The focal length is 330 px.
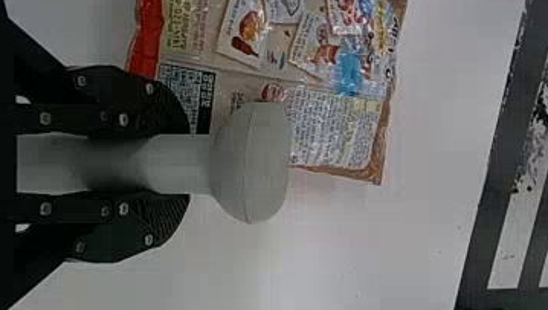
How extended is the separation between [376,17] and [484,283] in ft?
7.366

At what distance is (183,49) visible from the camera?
20.7 cm

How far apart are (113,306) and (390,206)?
285mm

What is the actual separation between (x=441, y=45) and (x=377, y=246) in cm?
24.7

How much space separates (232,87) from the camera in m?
0.215

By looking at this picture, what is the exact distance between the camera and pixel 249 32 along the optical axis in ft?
0.706

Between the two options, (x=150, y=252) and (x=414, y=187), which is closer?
(x=150, y=252)

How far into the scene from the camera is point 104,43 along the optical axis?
0.223 m

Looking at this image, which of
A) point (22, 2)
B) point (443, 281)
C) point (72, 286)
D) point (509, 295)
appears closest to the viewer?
point (22, 2)

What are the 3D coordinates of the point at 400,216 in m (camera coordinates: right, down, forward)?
(0.150, 0.072, 0.382)

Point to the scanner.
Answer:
(251,164)

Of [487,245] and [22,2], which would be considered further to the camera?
[487,245]

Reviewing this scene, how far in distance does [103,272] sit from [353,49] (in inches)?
9.66

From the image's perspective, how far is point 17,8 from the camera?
202 mm

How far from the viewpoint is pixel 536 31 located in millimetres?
1824

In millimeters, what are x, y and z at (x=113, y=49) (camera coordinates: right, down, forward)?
(-105, -70, 226)

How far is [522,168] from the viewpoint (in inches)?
77.04

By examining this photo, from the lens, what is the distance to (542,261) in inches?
89.54
